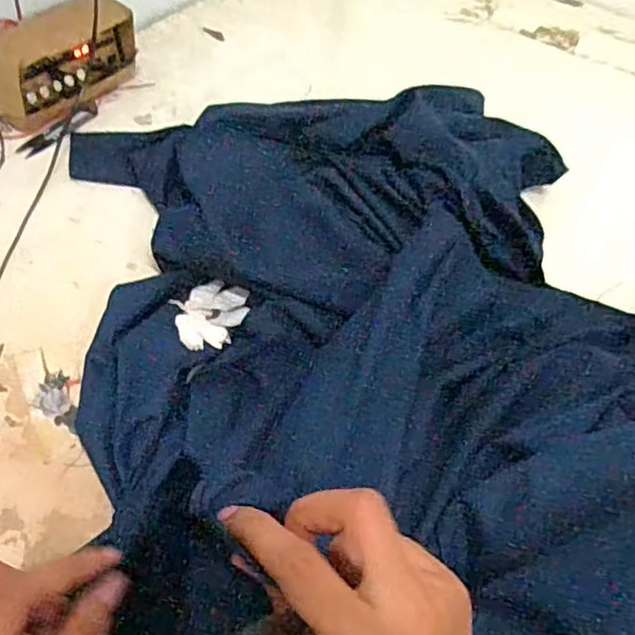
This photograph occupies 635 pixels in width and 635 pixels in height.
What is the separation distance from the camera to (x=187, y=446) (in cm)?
42.6

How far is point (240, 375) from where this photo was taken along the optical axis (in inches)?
18.54

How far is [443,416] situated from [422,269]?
5.71 inches

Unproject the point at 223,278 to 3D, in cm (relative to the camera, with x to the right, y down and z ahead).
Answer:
(-8.4, -3.3, 55.3)

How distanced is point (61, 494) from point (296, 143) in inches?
16.16

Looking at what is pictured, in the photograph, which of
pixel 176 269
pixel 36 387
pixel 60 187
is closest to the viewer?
pixel 36 387

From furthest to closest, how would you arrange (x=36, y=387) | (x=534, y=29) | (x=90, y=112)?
(x=534, y=29) → (x=90, y=112) → (x=36, y=387)

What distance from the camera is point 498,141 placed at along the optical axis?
67.1 centimetres

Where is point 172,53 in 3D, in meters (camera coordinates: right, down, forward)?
(-0.189, -0.335, 0.821)

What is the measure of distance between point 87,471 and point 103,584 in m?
0.196

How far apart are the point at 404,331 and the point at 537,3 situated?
0.793m

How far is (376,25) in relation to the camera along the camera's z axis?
962mm

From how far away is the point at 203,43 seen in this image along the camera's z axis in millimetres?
852

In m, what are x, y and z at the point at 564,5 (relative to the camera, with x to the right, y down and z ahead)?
(0.372, -0.475, 1.075)

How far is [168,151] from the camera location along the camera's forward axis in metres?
0.644

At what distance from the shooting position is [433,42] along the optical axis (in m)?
0.938

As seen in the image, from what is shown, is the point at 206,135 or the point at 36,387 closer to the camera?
the point at 36,387

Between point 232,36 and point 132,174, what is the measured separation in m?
0.340

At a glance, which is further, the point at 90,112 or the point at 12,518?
the point at 90,112

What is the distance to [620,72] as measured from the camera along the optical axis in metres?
0.945

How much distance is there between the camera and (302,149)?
64.1 centimetres

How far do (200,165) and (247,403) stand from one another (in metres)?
0.280

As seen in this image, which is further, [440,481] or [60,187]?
[60,187]
